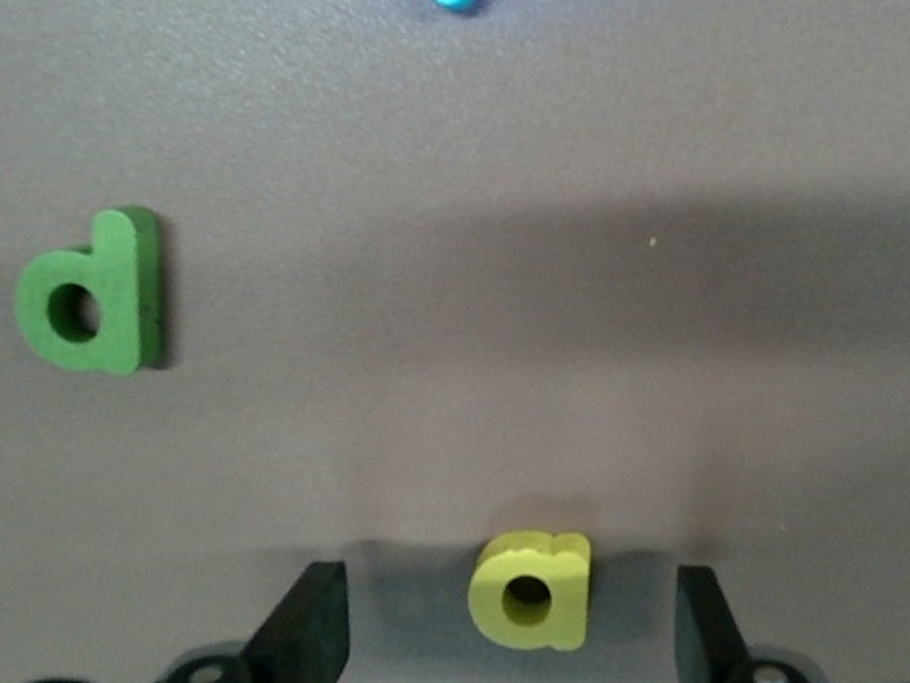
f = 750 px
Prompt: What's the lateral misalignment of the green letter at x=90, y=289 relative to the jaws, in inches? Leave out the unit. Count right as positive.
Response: -3.1

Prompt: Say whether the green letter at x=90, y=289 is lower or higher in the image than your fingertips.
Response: higher

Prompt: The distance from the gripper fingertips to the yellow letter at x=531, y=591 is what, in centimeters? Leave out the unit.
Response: 0.4

